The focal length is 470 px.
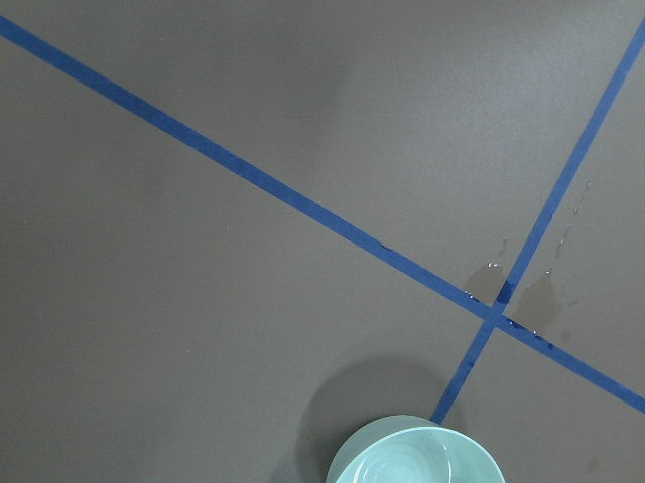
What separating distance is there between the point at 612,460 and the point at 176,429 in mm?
323

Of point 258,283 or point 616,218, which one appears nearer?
point 258,283

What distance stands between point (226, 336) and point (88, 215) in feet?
0.37

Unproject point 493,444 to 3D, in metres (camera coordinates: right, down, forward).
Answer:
(0.123, 0.145, 0.338)

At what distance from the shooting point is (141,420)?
29.5cm

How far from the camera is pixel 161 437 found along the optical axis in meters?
0.30

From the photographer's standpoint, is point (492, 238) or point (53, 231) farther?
point (492, 238)

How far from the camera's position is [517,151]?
0.33 m

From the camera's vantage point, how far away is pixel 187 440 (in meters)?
0.30

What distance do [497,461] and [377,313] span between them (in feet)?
0.47

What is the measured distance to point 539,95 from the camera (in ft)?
1.07

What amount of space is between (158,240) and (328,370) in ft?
0.45

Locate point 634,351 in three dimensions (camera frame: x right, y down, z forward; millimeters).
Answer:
(236, 82, 353)

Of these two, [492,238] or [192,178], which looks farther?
[492,238]

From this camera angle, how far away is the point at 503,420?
0.34 m

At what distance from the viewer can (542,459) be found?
345mm

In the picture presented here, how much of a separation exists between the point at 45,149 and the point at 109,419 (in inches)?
6.66

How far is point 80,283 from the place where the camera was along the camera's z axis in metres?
0.28

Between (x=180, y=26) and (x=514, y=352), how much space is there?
1.021ft

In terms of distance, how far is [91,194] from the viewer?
0.28 metres

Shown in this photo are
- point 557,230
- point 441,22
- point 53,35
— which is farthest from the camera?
point 557,230

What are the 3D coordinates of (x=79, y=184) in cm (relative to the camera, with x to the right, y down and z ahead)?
(-14.6, -3.5, 28.0)

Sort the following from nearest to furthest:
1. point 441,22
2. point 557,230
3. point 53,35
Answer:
1. point 53,35
2. point 441,22
3. point 557,230
